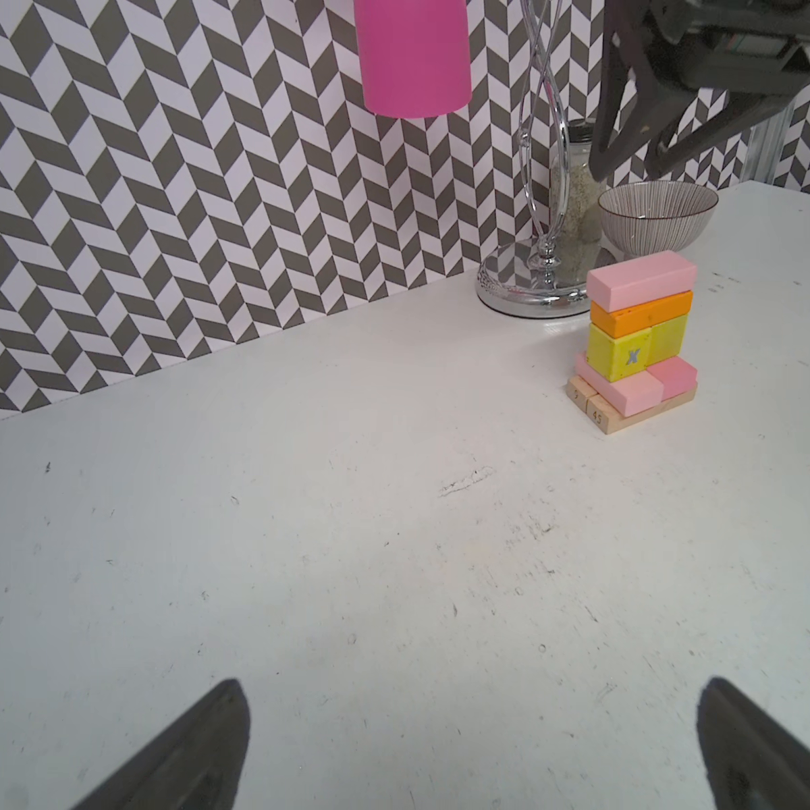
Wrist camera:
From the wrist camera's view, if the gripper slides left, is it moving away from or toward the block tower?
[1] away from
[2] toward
1
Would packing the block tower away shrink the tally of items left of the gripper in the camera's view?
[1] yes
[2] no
2
